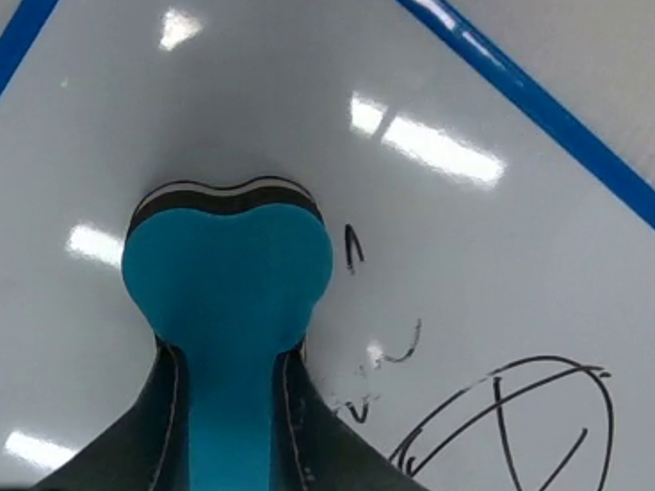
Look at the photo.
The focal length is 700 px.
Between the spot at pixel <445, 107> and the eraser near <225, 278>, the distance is 6.6 cm.
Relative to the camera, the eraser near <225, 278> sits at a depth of 13.6 cm.
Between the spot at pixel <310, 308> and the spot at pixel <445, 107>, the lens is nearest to the spot at pixel <310, 308>.
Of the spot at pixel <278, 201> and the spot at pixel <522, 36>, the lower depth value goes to the spot at pixel <278, 201>.
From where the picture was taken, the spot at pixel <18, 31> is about 14.3 cm away.
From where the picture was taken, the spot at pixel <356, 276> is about 17.6 cm away.
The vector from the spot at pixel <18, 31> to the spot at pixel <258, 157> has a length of 5.9 cm.
